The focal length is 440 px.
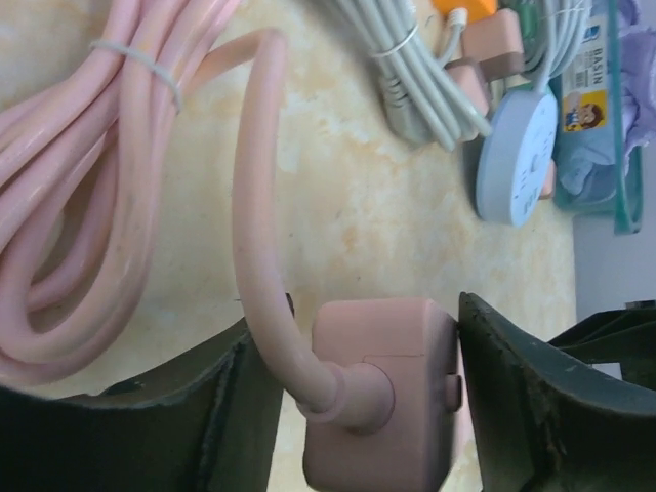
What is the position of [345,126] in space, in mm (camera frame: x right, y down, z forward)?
(10, -63, 234)

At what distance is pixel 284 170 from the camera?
0.658 ft

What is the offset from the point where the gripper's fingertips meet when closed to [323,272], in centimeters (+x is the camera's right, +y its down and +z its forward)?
(-1.7, -0.7, 6.9)

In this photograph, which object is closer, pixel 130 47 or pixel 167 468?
pixel 167 468

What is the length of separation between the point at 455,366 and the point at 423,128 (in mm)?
163

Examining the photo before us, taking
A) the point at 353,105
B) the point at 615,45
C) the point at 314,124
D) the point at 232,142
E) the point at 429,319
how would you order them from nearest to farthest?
the point at 429,319, the point at 232,142, the point at 314,124, the point at 353,105, the point at 615,45

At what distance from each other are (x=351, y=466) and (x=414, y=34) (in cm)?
19.6

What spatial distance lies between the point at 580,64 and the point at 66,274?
0.54 m

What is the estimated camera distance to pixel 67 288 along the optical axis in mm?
133

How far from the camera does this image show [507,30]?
1.020ft

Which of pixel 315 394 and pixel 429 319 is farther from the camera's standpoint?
pixel 429 319

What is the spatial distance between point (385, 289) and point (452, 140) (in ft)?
0.32

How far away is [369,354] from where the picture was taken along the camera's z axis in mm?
108

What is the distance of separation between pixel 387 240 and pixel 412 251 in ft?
0.10

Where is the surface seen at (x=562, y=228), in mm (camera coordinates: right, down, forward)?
(319, -24, 571)

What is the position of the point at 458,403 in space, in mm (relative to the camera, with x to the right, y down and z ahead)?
(36, 43, 118)

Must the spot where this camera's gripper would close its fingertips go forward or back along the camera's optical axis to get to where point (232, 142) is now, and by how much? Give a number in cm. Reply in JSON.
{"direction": "forward", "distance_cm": 3.2}

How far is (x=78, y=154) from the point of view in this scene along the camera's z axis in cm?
12.6

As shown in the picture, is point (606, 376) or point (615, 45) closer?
point (606, 376)

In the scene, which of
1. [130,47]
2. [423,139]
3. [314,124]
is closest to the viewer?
[130,47]

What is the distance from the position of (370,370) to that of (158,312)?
8.6cm

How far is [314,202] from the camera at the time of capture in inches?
8.43

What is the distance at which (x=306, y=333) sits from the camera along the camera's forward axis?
0.678 feet

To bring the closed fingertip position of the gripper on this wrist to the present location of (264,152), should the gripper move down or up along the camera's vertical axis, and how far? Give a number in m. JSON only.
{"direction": "up", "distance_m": 0.036}

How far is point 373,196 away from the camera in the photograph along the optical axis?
9.82 inches

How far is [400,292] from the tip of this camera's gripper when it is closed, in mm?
122

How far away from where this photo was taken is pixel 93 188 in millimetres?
139
